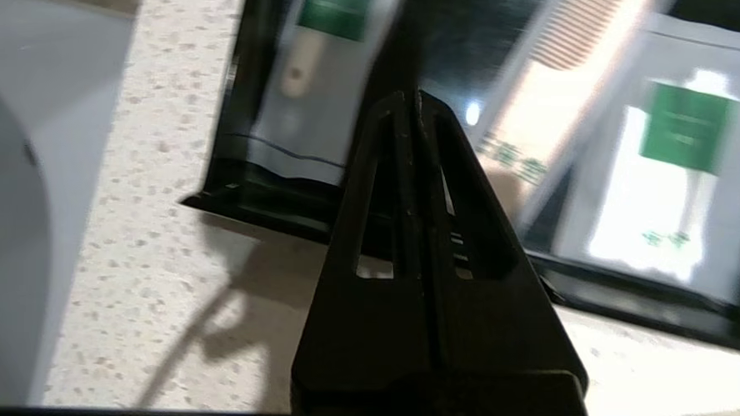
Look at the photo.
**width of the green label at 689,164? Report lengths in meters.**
0.03

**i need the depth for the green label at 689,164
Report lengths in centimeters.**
20

